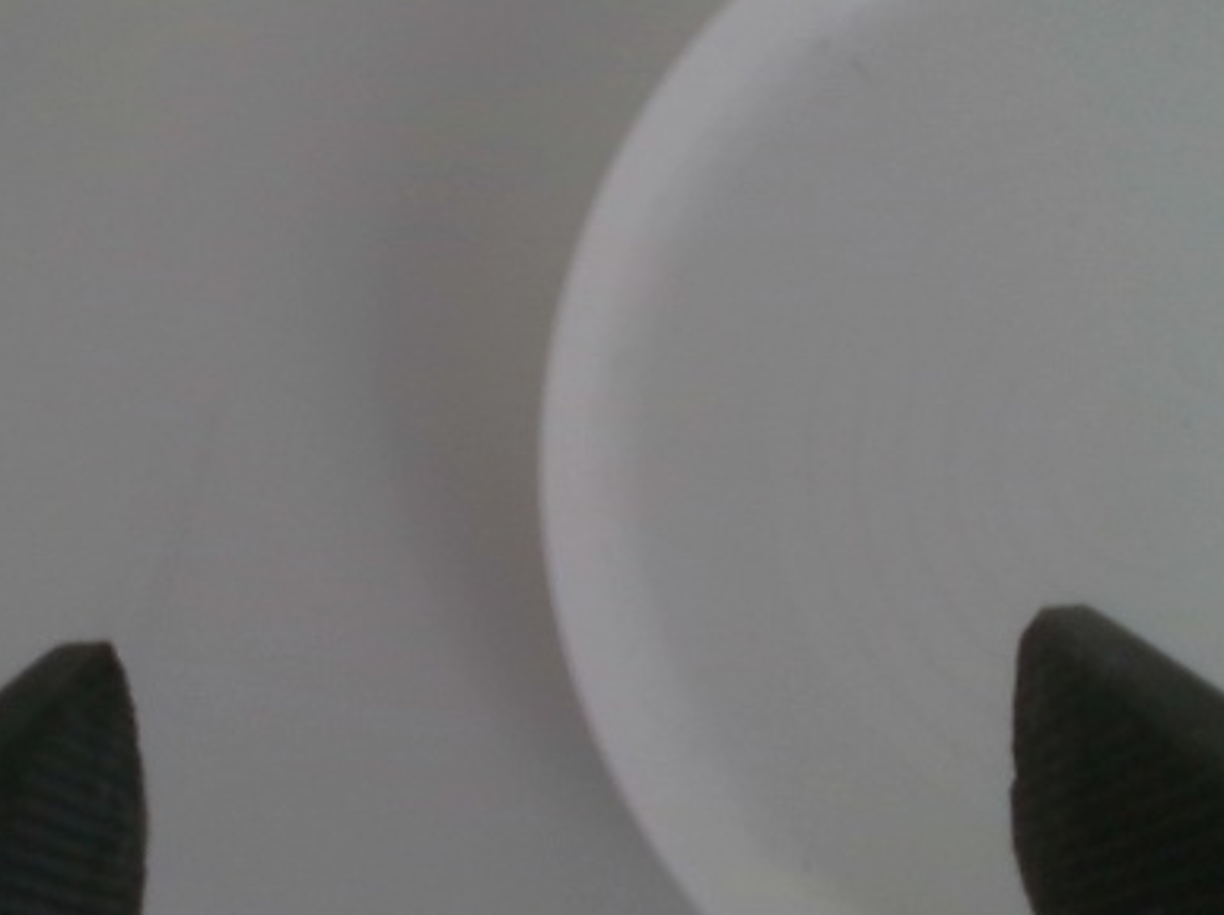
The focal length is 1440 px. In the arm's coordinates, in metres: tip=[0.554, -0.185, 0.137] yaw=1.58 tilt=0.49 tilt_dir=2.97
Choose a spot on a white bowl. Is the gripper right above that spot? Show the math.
White bowl: pixel (1050, 366)
Going straight down, the gripper lands at: (509, 647)
Gap right in the image ≈ 0.086 m
Gap up in the image ≈ 0.041 m
Image right, in the arm's axes = (cos(yaw), sin(yaw)) = (cos(1.58), sin(1.58)) = (-0.009, 1.000)
Image up, in the arm's axes = (-sin(yaw), cos(yaw)) = (-1.000, -0.009)
Move = gap right × image right + gap up × image up = 0.086 × (-0.009, 1.000) + 0.041 × (-1.000, -0.009) = (-0.042, 0.086) m
Target = tip + move = (0.554, -0.185) + (-0.042, 0.086) = (0.512, -0.099) m
Length of the move = √((-0.042)² + 0.086²) = 0.096 m
Lined up (within 0.02 m)? 0.096 ≥ 0.02, so no
